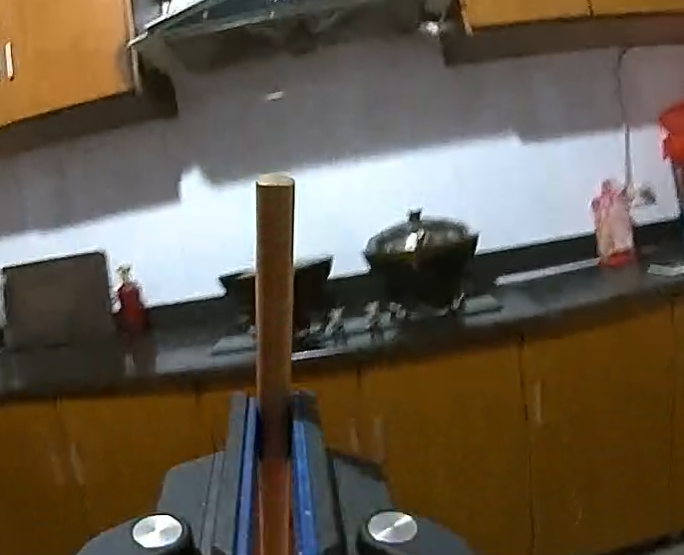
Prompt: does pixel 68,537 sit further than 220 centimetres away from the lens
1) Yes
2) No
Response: 2

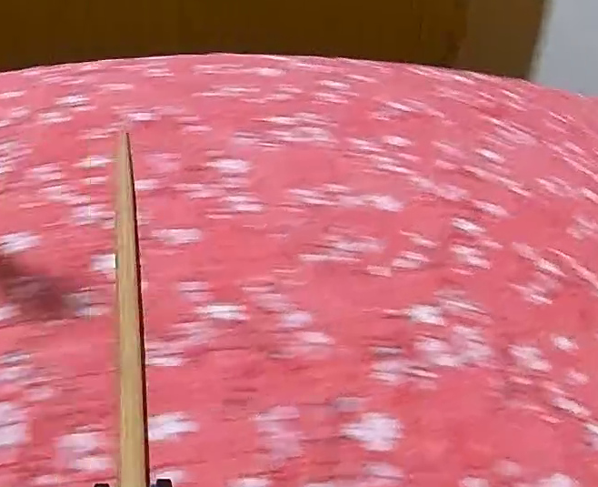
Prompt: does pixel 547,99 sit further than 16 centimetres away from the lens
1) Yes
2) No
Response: 1

